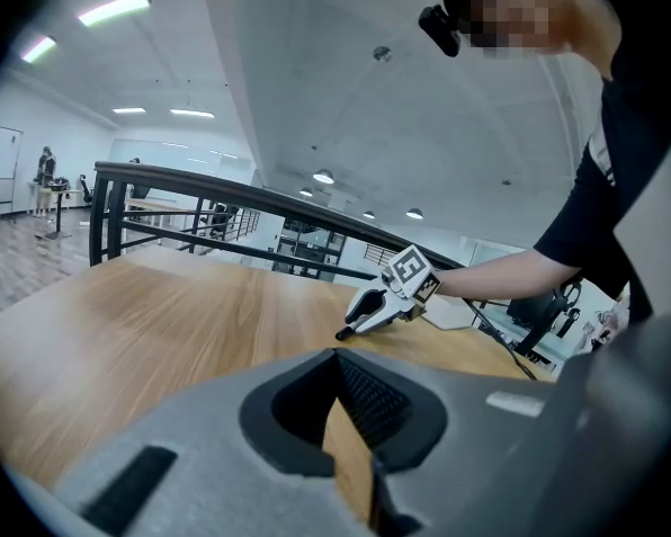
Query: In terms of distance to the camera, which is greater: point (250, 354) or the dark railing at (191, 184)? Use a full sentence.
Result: Between point (250, 354) and the dark railing at (191, 184), the greater distance from the camera belongs to the dark railing at (191, 184).
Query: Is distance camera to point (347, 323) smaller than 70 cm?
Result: Yes
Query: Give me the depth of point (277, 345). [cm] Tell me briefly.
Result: Point (277, 345) appears at a camera distance of 23.3 cm.
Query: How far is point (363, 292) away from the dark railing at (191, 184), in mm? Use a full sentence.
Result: The estimated distance from the dark railing at (191, 184) to point (363, 292) is 689 mm.
